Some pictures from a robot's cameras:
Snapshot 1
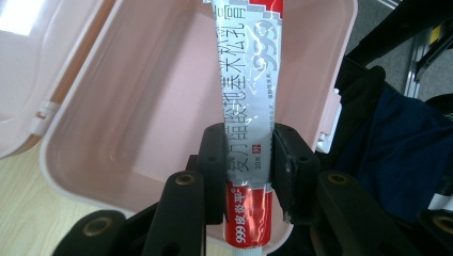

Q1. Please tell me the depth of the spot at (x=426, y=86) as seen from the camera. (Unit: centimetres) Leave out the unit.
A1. 114.5

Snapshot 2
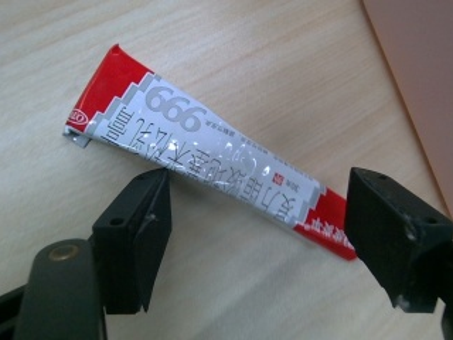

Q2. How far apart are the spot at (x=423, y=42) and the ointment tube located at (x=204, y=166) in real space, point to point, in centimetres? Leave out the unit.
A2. 9.9

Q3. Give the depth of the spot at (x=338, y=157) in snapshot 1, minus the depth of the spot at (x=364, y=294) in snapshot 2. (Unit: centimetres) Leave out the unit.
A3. 23.0

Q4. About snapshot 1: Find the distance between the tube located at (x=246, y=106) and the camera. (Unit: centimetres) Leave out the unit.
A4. 9.1

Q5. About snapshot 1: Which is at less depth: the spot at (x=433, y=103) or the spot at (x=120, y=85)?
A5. spot at (x=120, y=85)

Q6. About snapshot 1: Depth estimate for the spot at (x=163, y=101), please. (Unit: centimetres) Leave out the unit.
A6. 26.4

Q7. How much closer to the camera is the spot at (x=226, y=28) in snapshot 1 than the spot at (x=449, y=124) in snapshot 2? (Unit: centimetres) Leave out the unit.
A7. 4.4

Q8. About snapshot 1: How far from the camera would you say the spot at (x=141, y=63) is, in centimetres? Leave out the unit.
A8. 25.2

